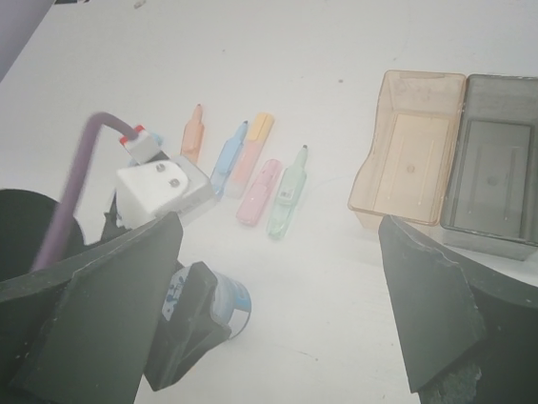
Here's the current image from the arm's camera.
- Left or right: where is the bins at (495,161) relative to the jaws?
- right
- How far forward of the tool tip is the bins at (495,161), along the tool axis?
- 17.6 cm
